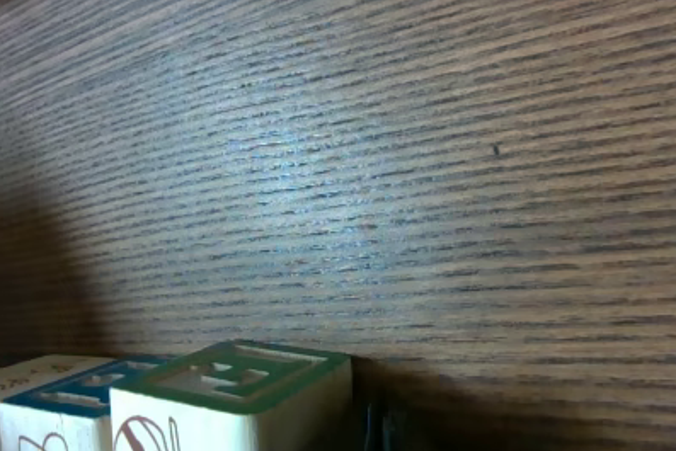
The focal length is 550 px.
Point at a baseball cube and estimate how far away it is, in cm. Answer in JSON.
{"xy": [220, 416], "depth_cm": 7.7}
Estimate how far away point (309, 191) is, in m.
0.104
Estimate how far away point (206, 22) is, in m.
0.113
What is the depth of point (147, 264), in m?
0.124
